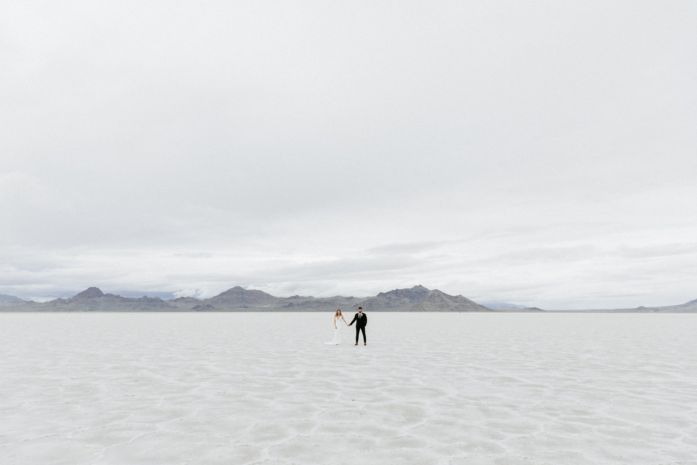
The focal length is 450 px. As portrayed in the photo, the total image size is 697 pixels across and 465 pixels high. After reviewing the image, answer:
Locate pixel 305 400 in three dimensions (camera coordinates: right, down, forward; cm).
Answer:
(-102, 398, 1059)

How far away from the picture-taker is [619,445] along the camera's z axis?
286 inches

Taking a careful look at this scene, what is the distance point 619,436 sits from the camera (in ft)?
25.5

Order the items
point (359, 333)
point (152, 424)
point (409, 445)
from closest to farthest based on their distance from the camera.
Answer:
1. point (409, 445)
2. point (152, 424)
3. point (359, 333)

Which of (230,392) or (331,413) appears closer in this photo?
(331,413)

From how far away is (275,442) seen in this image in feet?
24.3

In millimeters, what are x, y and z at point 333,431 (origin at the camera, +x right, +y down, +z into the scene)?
(-274, 3574, 8062)

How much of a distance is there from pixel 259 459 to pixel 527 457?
3974 millimetres

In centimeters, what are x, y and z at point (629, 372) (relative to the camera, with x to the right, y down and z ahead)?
(945, 471, 1504)

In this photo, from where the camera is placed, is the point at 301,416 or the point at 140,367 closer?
the point at 301,416

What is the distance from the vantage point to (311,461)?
6.49 metres

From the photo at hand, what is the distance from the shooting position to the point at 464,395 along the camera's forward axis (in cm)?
1121

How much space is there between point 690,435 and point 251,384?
10064 mm

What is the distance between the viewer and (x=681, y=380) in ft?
44.9

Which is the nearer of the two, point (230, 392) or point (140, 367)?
point (230, 392)

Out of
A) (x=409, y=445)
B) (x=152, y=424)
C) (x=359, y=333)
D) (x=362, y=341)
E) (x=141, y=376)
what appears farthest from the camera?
(x=359, y=333)

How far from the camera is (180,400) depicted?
1066cm

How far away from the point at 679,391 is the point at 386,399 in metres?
7.94

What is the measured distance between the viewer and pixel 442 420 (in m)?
8.77

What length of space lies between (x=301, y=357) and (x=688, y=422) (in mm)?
14062

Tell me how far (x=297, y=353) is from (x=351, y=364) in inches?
197

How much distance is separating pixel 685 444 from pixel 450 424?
3793 millimetres

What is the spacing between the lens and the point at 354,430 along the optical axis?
26.5 feet
